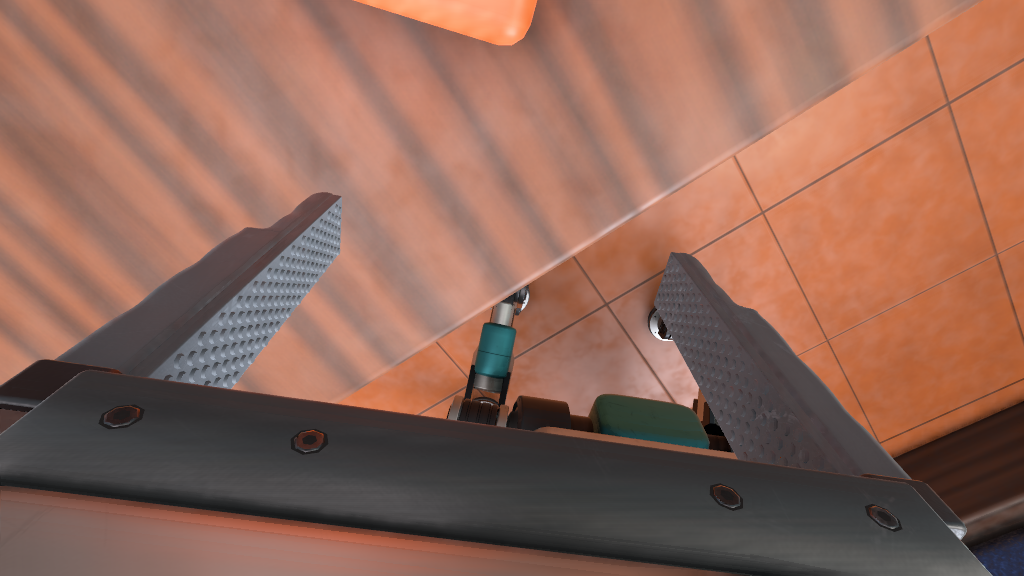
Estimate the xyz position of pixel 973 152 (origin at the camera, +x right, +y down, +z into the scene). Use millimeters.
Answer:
(923, -271, 1043)

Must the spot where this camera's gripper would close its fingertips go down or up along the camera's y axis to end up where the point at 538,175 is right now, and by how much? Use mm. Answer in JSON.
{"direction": "up", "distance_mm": 48}

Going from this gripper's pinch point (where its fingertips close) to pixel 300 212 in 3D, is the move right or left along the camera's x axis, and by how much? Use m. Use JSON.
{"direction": "left", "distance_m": 0.068}

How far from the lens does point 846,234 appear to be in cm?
111.7

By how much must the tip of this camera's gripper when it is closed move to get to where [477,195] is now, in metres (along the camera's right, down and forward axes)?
(-0.017, -0.038, 0.086)

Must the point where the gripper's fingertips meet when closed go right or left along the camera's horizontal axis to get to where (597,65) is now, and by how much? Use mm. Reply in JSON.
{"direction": "right", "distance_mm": 46}

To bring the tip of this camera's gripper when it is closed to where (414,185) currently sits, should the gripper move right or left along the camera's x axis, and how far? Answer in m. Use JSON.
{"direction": "left", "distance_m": 0.052}

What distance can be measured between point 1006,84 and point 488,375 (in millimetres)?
1119

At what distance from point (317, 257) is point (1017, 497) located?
1.610m

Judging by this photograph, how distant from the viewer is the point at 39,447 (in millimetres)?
62

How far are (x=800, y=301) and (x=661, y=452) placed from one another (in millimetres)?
1273

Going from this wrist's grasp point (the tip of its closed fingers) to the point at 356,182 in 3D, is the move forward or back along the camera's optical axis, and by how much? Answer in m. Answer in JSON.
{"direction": "forward", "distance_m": 0.083}

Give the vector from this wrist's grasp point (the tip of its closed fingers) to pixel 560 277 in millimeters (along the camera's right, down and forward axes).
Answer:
(110, -9, 952)

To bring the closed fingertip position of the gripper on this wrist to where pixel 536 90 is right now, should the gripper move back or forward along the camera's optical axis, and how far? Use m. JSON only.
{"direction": "forward", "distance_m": 0.062}

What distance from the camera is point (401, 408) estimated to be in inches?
51.70

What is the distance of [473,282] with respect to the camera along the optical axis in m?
0.317

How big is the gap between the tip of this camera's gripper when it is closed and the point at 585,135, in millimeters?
107

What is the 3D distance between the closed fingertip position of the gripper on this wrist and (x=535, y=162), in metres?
0.097

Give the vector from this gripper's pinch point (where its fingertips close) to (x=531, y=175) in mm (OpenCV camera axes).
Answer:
(13, -48, 81)

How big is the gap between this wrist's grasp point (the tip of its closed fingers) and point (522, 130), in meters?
0.100
